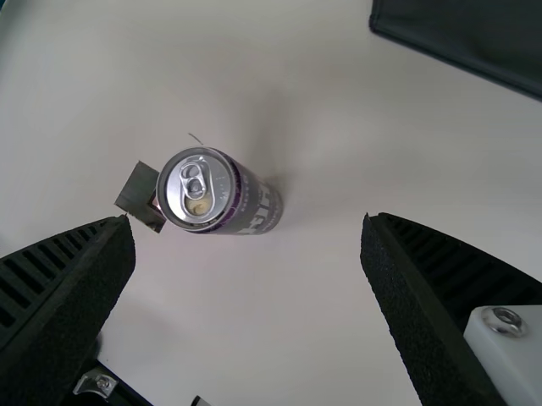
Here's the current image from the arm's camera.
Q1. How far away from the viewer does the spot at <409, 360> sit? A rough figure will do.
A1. 3 inches.

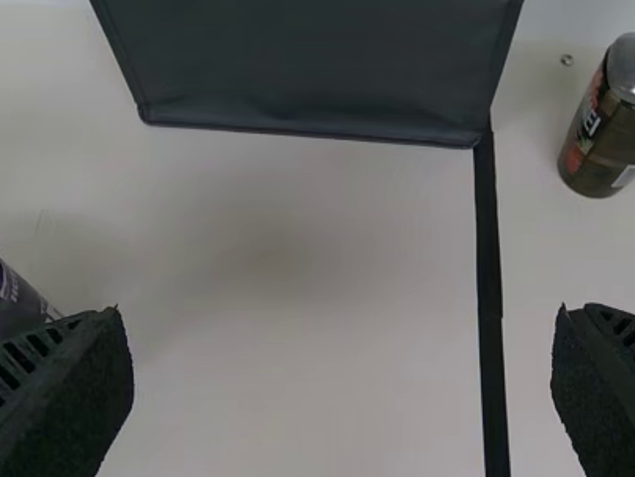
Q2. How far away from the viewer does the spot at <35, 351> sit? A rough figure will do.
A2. 4 inches.

